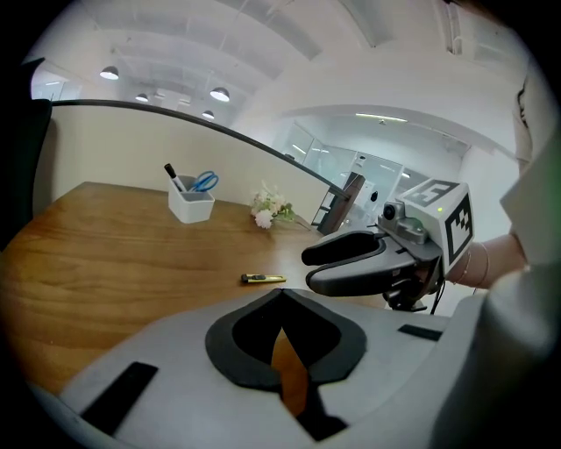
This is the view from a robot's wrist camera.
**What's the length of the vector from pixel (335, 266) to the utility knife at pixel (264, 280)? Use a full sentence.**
The utility knife at pixel (264, 280) lies at a distance from pixel (335, 266) of about 15.9 centimeters.

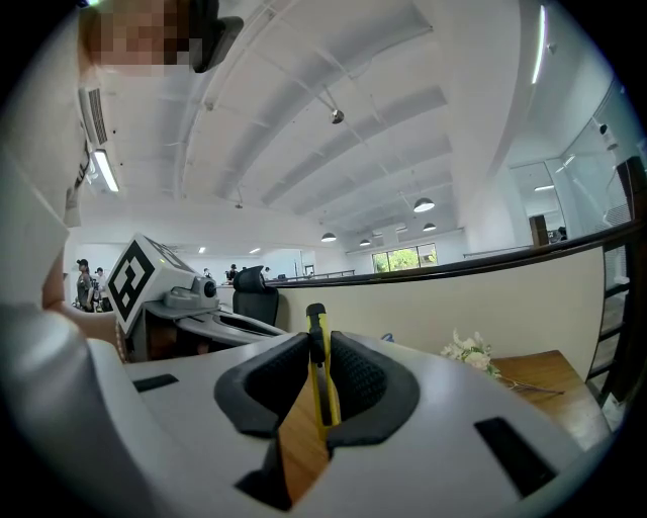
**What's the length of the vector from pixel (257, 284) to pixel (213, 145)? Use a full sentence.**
Pixel (213, 145) lies at a distance from pixel (257, 284) of about 296.7 centimeters.

